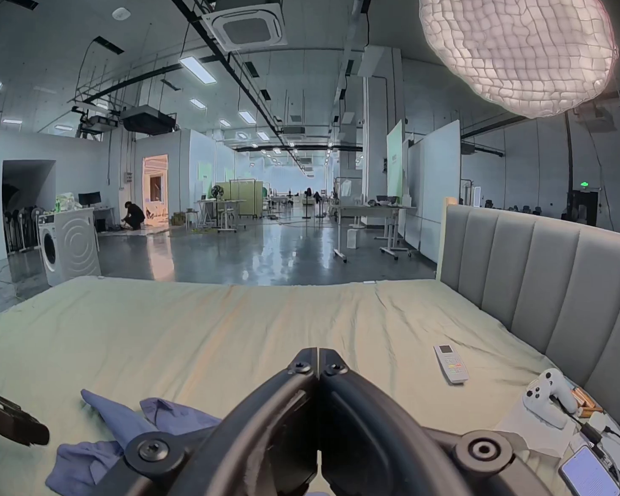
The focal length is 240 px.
Find which of the spot at pixel [497, 346] and the spot at pixel [343, 124] lies farther from the camera. -> The spot at pixel [343, 124].
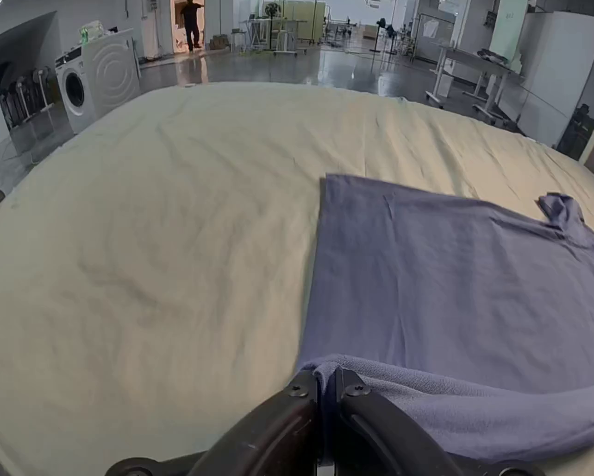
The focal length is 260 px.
Find which of the spot at pixel [139, 123] and the spot at pixel [278, 343] lies farther from the camera. -> The spot at pixel [139, 123].
